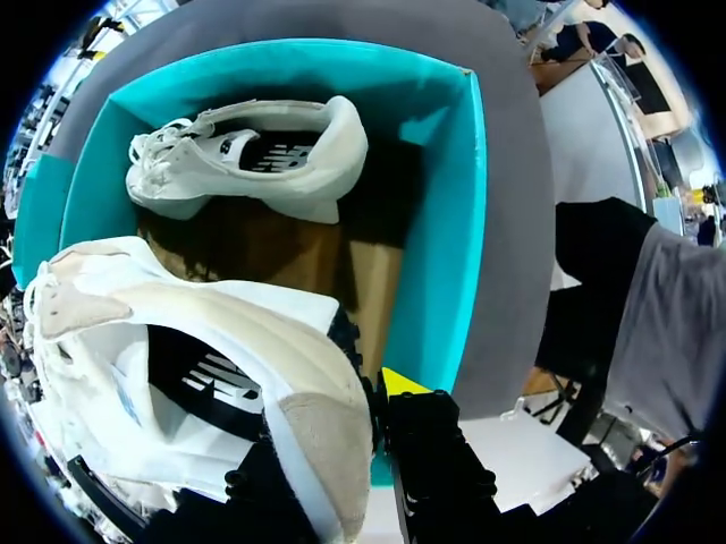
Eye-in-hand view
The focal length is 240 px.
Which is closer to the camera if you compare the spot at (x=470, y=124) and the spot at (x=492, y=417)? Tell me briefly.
The spot at (x=470, y=124) sits closer.
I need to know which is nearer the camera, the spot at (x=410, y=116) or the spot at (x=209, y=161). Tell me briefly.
The spot at (x=209, y=161) is nearer.
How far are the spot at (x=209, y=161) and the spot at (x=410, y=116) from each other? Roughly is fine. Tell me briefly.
Somewhere around 7 inches.
